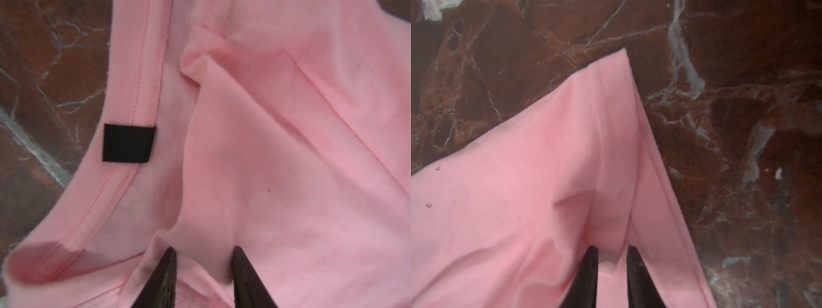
[request] depth of the point at (61,262)
Measure in centimetres. No need to be exact. Reply in plain English.
[reply] Roughly 8 cm from the viewpoint.
[request] depth of the point at (325,259)
Measure in centimetres. No need to be exact. Reply in plain English.
[reply] Roughly 10 cm from the viewpoint.
[request] depth of the point at (346,143)
Measure in centimetres. No need to be exact. Reply in plain English.
[reply] Roughly 9 cm from the viewpoint.
[request] depth of the point at (241,228)
Measure in centimetres. No need to be exact. Reply in plain English.
[reply] Roughly 9 cm from the viewpoint.
